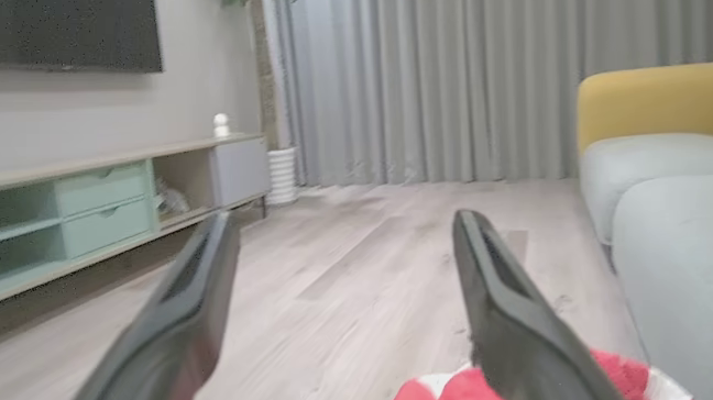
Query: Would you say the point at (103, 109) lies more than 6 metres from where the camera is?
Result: No
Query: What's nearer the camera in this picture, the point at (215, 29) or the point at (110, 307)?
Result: point at (110, 307)
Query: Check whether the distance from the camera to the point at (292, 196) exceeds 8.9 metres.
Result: No
